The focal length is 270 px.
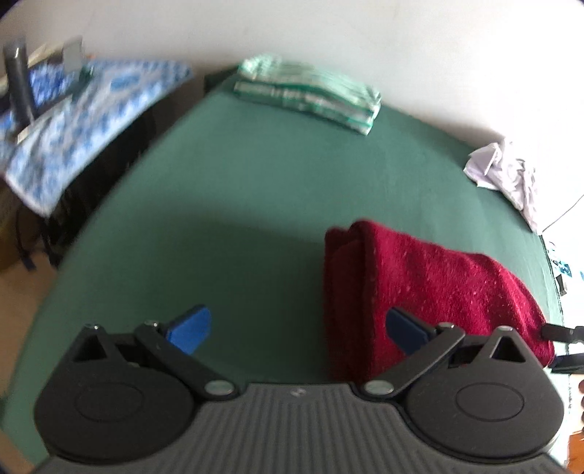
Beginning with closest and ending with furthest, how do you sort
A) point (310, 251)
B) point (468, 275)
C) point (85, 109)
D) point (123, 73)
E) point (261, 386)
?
1. point (261, 386)
2. point (468, 275)
3. point (310, 251)
4. point (85, 109)
5. point (123, 73)

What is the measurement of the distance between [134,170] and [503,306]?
434 millimetres

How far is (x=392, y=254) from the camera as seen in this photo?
209 mm

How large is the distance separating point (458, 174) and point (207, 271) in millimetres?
478

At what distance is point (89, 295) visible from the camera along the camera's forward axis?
0.637ft

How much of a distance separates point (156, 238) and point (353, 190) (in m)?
0.243

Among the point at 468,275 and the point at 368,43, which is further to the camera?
the point at 368,43

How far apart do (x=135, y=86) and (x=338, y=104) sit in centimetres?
40.8

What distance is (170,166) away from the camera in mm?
299

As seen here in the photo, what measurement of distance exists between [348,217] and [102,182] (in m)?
0.577

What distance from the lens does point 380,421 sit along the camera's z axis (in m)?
0.050

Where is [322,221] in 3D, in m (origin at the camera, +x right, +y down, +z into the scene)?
(0.024, -0.027, 0.307)

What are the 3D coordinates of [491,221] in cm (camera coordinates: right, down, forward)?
(34.3, -4.3, 40.9)

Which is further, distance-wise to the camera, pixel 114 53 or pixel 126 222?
pixel 114 53

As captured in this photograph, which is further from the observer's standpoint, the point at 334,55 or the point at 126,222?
the point at 334,55

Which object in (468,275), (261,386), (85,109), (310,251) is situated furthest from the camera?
(85,109)

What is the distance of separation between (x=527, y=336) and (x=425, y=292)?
14.6 cm

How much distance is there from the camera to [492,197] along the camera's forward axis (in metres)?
0.460

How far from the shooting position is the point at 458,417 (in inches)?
1.85

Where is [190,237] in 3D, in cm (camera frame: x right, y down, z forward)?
(-10.9, -0.7, 25.5)

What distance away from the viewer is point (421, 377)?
6.7 cm

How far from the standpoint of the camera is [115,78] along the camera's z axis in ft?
1.355

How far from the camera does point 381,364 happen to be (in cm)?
15.6
